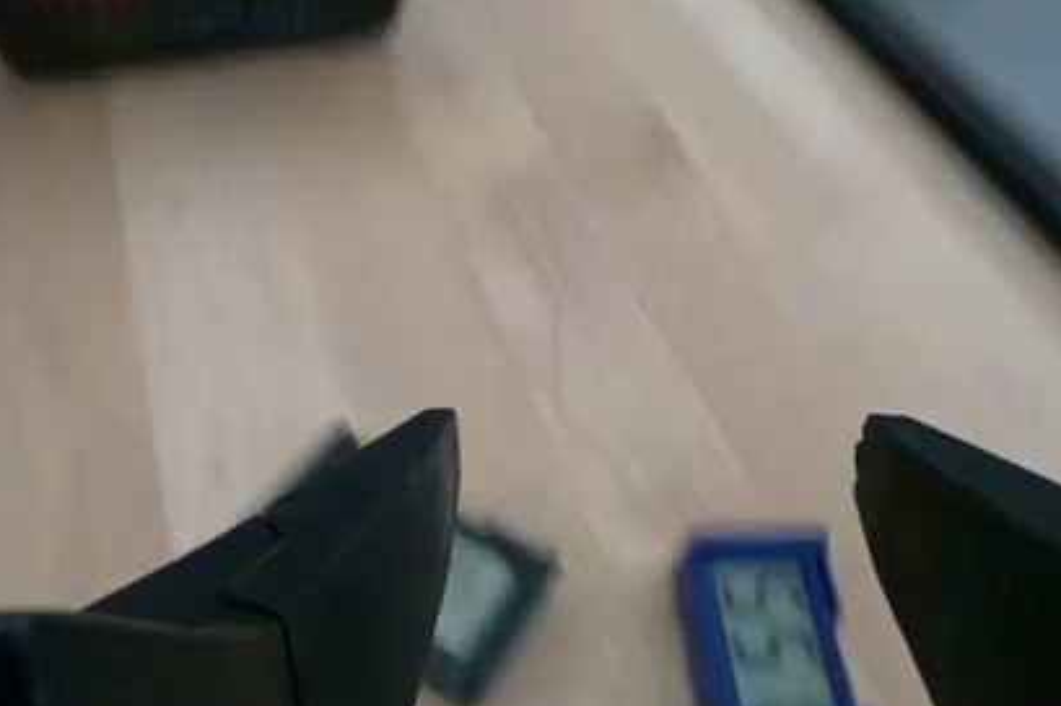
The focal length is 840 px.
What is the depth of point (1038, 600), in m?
0.069
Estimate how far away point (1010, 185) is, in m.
0.316
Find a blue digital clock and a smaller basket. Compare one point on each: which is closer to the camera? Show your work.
Blue digital clock: pixel (756, 580), depth ~ 18.6 cm
Smaller basket: pixel (81, 9), depth ~ 25.4 cm
Depths: 18.6 < 25.4
Closer: blue digital clock
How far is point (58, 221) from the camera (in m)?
0.234
